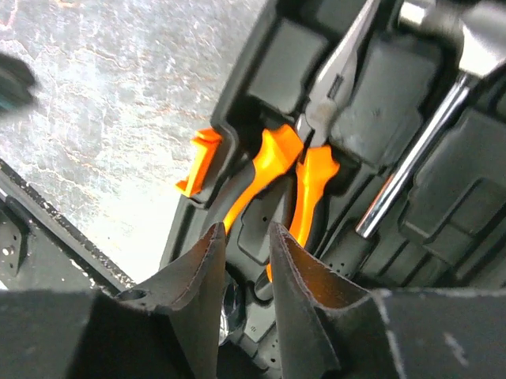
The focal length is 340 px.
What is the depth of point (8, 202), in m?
0.37
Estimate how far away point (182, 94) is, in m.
0.23
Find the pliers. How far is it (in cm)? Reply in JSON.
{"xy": [295, 144], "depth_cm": 15.9}
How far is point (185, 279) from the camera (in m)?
0.09
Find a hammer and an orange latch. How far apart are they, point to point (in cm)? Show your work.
Hammer: at (497, 35), depth ≈ 12.1 cm
Orange latch: at (206, 141), depth ≈ 17.5 cm
Difference in the image plane ≈ 11.5 cm
Depth difference = 17.5 - 12.1 = 5.4 cm
Total distance = √(difference in the image plane² + depth difference²) = √(11.5² + 5.4²) = 12.7 cm
